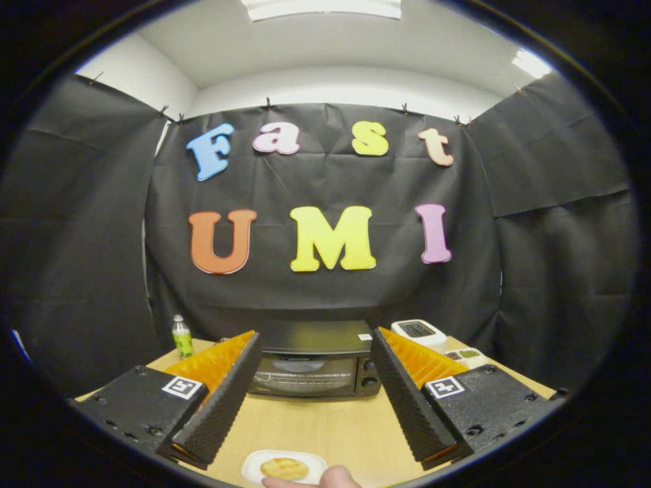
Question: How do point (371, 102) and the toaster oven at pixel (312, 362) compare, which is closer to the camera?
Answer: Should be the toaster oven at pixel (312, 362).

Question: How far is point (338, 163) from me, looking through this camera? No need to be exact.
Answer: The camera is 100 cm from point (338, 163).

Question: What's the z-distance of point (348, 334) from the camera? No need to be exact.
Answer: Maybe 51 cm.

